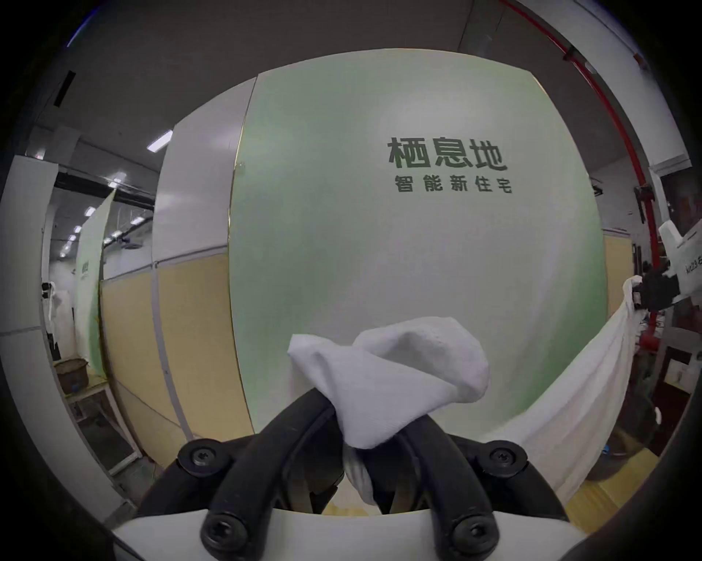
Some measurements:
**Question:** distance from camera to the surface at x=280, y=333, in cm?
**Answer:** 44.5 cm

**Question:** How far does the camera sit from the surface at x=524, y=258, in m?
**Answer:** 0.374 m

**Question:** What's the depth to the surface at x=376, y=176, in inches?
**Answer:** 16.6 in

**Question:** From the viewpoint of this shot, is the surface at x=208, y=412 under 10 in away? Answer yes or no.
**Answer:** No

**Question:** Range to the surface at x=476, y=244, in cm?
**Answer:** 39.2 cm

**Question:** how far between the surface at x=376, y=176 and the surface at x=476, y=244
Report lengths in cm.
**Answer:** 26.3 cm

